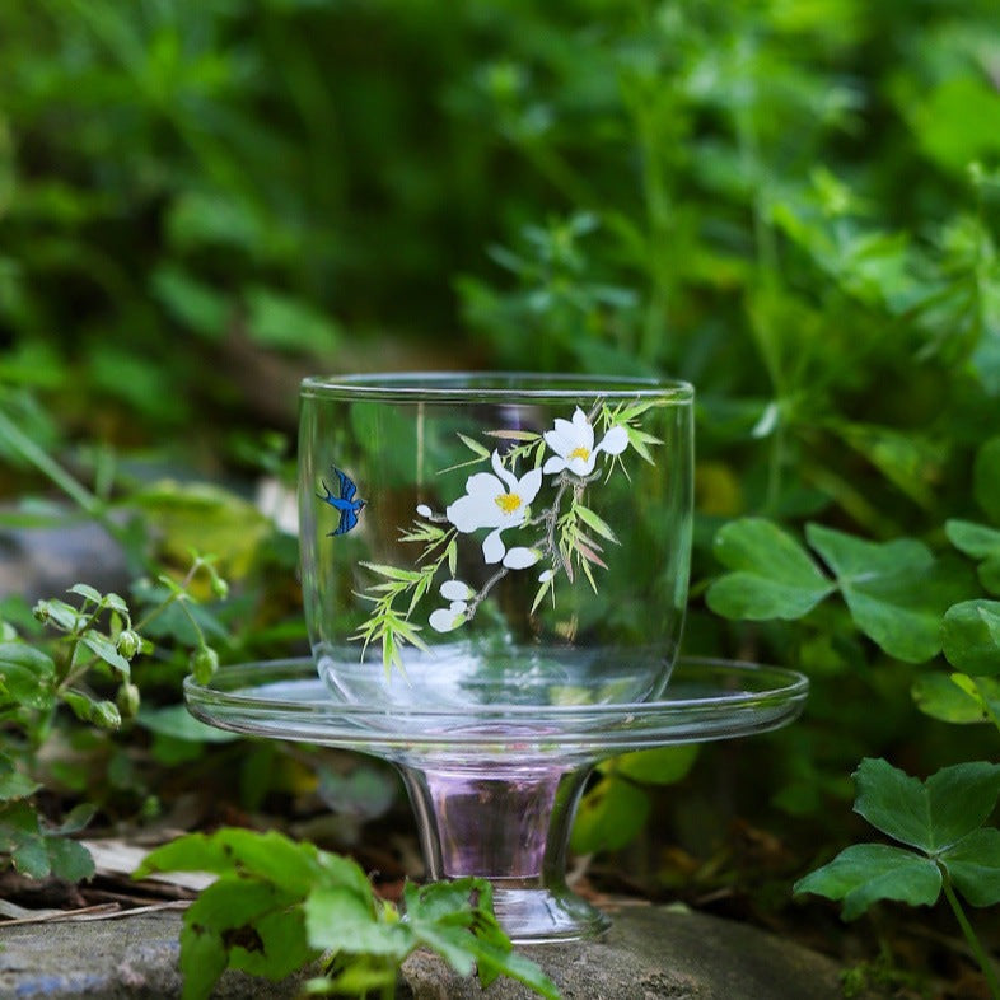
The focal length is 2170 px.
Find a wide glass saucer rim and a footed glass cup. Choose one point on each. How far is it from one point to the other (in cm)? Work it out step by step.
Wide glass saucer rim: at (505, 713), depth ≈ 39.0 cm
Footed glass cup: at (494, 588), depth ≈ 40.9 cm
Gap in the image plane ≈ 2.2 cm
Depth gap = 40.9 - 39.0 = 1.9 cm
Straight-line distance = sqrt(gap in the image plane^2 + depth gap^2) = sqrt(2.2^2 + 1.9^2) = 2.9 cm
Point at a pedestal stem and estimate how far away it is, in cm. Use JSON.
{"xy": [506, 841], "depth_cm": 41.6}
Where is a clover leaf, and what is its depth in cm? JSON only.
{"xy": [859, 574], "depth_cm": 45.8}
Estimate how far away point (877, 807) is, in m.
0.401
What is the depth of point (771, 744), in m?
0.508
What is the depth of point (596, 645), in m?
0.411
